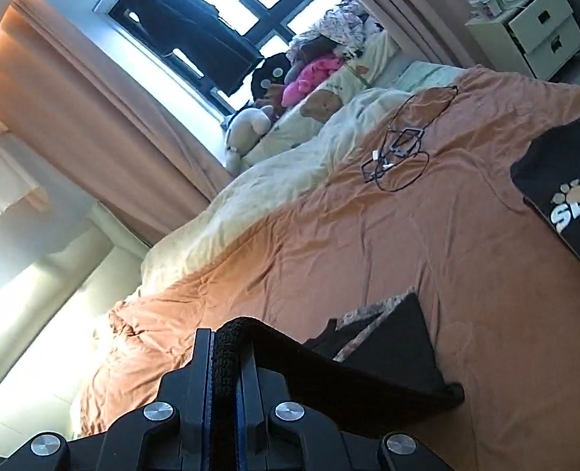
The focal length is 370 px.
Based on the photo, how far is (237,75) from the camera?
2.046 meters

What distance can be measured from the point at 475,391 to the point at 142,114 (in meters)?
1.776

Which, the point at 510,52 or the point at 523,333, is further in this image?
the point at 510,52

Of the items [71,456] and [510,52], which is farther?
[510,52]

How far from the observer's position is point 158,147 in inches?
68.49

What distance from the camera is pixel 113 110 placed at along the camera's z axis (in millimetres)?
1644

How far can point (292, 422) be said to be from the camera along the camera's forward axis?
0.253 ft

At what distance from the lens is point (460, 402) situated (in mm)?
279

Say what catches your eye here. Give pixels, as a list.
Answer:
- small white nightstand [530,29]

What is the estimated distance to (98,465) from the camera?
55 millimetres

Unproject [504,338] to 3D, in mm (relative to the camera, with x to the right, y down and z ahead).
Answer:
(204, 91, 298)

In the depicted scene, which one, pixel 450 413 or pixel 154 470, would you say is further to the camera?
pixel 450 413

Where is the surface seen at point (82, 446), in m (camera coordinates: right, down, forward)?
(-0.044, 0.048, 0.065)

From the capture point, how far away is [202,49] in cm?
196.6

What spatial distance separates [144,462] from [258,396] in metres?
0.034

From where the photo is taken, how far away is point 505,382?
264 mm

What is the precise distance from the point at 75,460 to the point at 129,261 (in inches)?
82.84

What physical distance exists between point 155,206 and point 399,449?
1.999 metres
